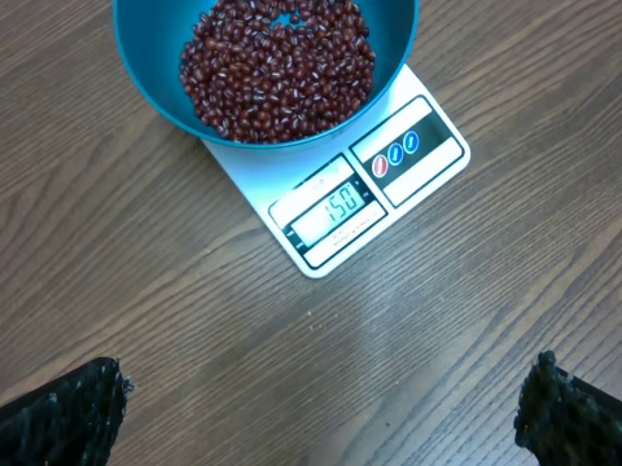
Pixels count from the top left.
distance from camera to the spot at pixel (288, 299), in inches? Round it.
Around 12 inches
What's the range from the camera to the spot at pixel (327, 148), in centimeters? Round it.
Around 30 centimeters
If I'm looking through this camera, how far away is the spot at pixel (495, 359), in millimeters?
Around 299 millimeters
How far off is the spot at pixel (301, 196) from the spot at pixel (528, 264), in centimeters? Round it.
Around 18 centimeters
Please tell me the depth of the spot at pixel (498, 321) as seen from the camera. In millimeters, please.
Around 302 millimeters
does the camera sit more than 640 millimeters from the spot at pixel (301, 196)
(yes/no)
No
